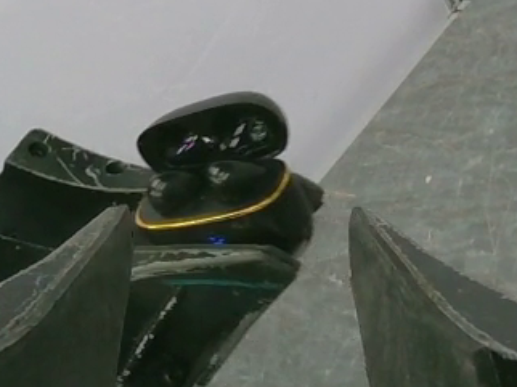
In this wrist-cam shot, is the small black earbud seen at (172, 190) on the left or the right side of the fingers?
left

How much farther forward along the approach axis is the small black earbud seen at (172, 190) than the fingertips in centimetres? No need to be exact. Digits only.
3

